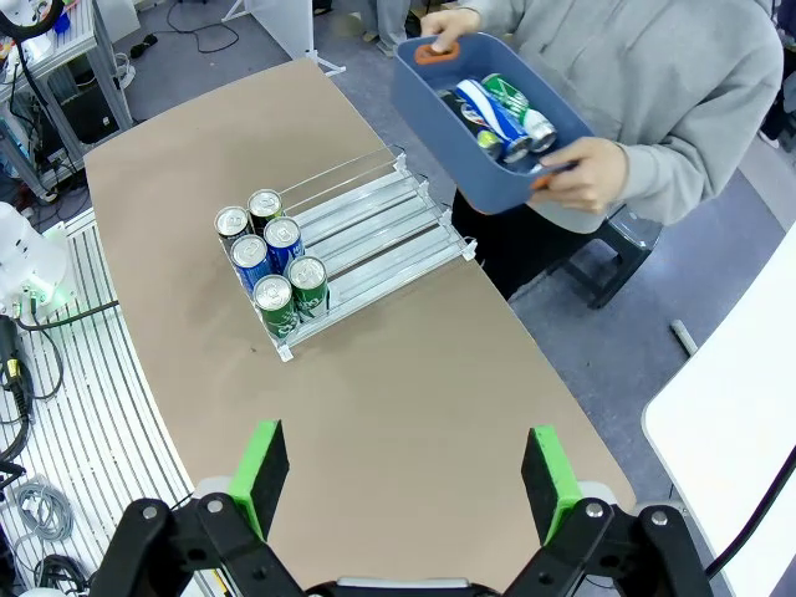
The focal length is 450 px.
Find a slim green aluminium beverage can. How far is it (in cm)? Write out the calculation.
Location: (305, 273)
Edge pixels: (294, 291), (326, 282)
Span in pixels = √((326 − 294)² + (291 − 282)²) = 33 px
Physical span ≈ 4.6 cm
Distance = focal length × physical span / span in pixels = 450 × 4.6 / 33 = 62.7 cm
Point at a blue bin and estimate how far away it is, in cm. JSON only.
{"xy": [493, 187], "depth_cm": 55.5}
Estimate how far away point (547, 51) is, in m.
0.612
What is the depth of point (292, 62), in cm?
95.4
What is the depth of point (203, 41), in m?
2.173
